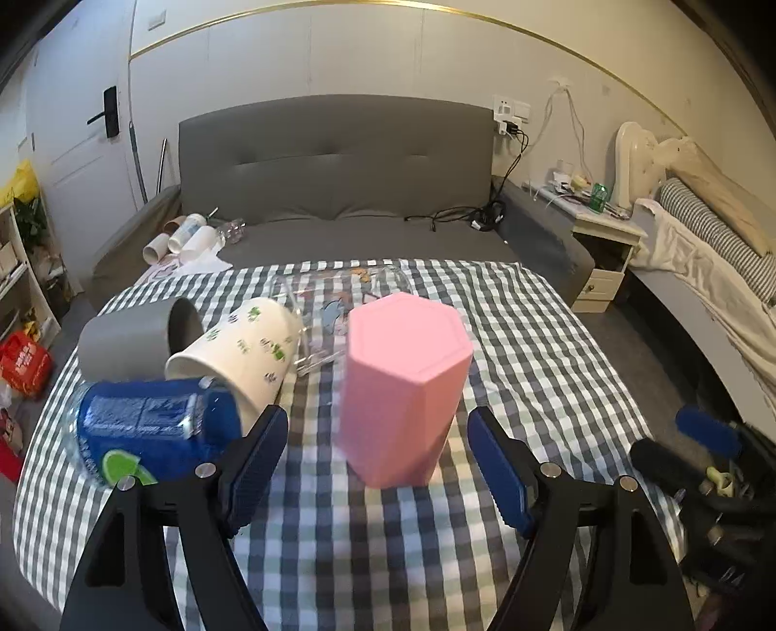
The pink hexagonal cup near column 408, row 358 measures 5 cm across.
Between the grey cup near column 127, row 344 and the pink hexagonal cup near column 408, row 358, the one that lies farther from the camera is the grey cup.
